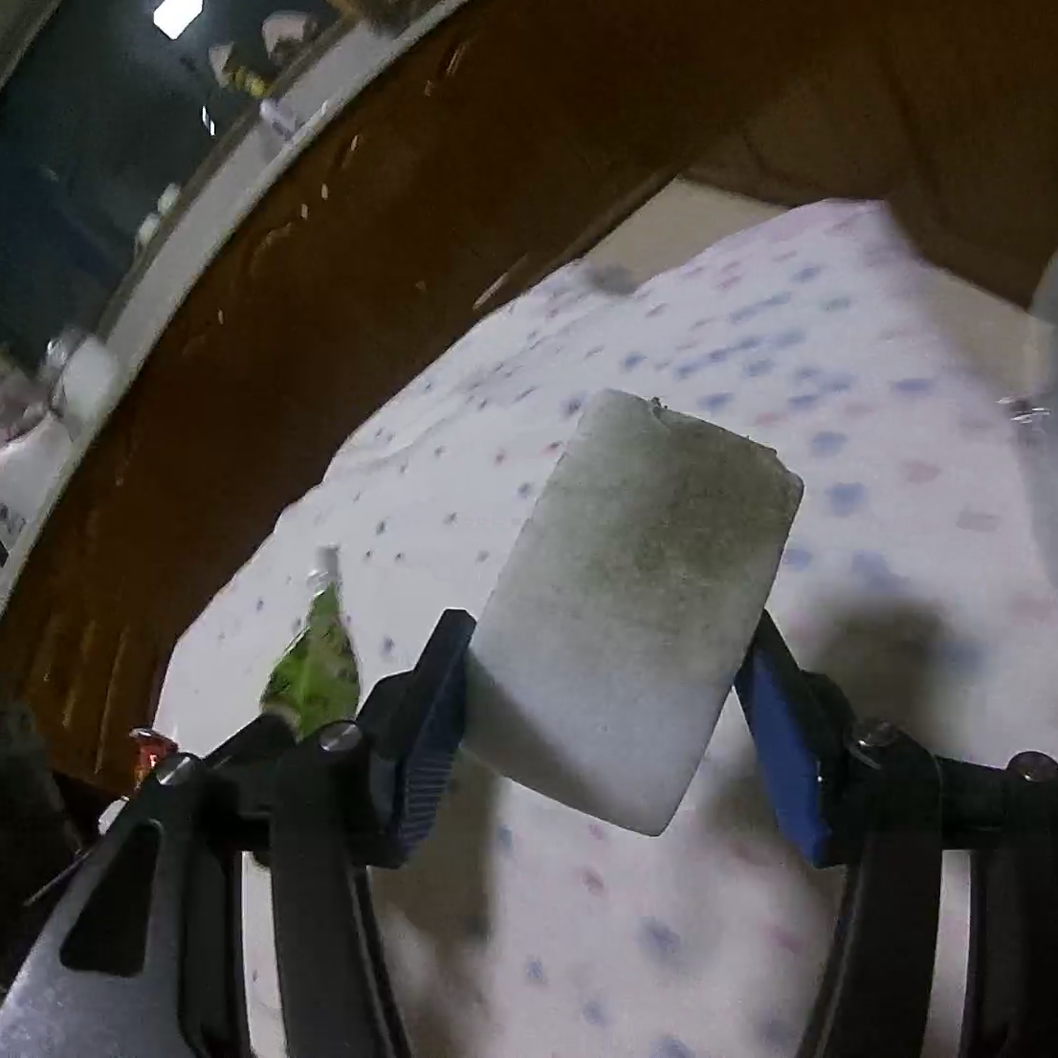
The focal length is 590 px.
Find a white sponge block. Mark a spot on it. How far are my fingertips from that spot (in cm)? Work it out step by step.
Where the fingertips would meet: at (607, 635), depth ≈ 12.9 cm
White sponge block: at (623, 610), depth ≈ 10.4 cm
Forward = object depth − fingertip depth = 10.4 − 12.9 = -2.5 cm
Right of the fingertips ≈ 0.3 cm
Down from the fingertips ≈ -1.2 cm
Total distance = √(forward² + right² + down²) = √((-2.5)² + 0.3² + (-1.2)²) = 2.8 cm
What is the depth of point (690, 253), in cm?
124.6
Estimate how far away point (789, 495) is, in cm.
11.1
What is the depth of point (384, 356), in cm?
148.1
